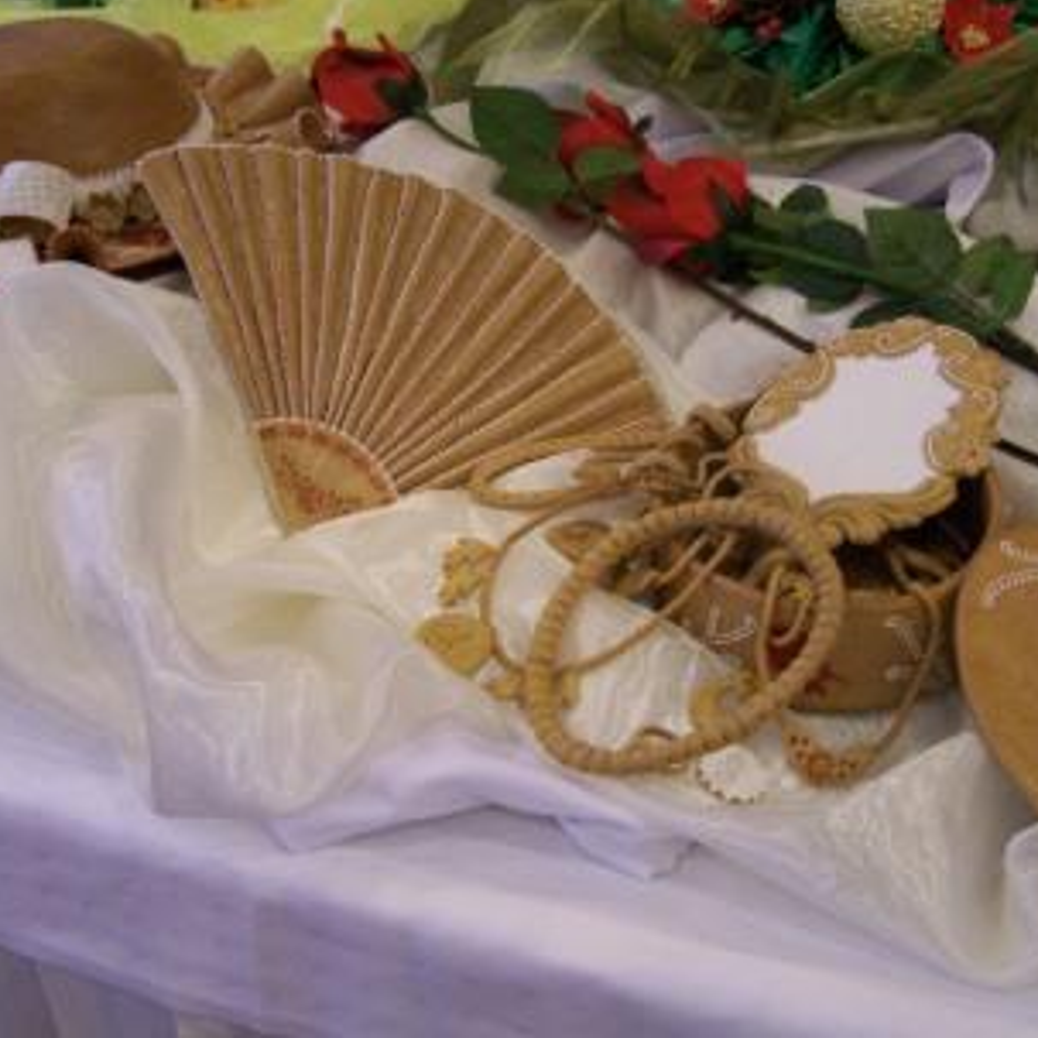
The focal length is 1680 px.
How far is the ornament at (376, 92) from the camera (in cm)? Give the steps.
Endpoints: (334, 31), (397, 121)
Actual size ≈ 6.5 cm
Apparent size = √((397 − 334)² + (121 − 31)²) = 110 px
Distance from the camera = focal length × actual size ÷ apparent size = 1680 × 6.5 ÷ 110 = 99.3 cm
